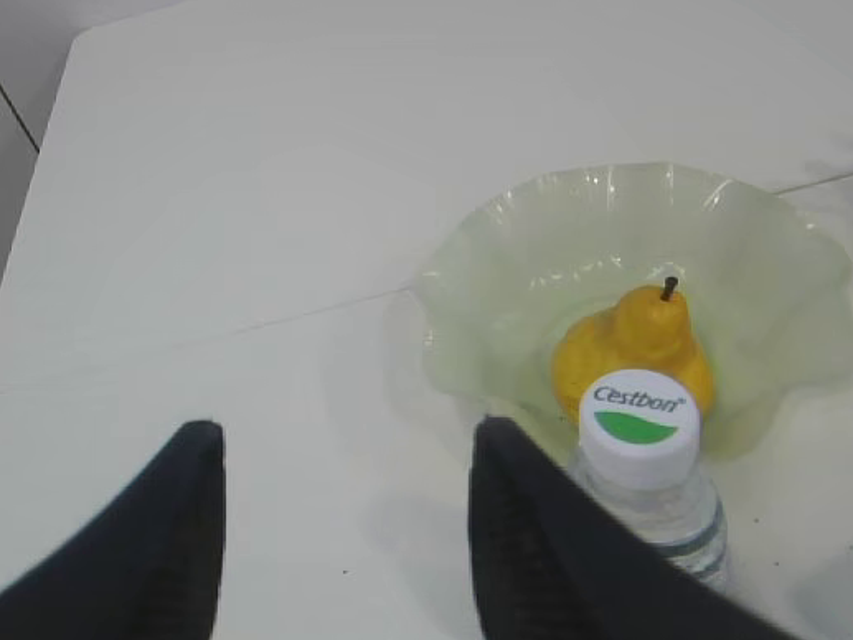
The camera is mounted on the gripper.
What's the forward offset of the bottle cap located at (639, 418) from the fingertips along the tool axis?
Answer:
The bottle cap located at (639, 418): 9.6 centimeters.
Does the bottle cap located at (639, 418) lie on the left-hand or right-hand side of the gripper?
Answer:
Pretty sure it's right.
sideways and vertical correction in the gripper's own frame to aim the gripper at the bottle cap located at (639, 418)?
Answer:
Go 8.3 centimeters to the right and 4.9 centimeters down.
